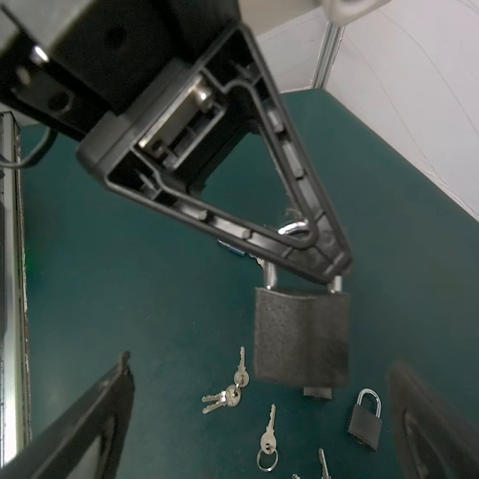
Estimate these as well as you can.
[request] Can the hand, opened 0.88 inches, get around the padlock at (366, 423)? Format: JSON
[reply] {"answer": false}
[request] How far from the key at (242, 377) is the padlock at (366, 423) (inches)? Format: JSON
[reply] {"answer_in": 5}
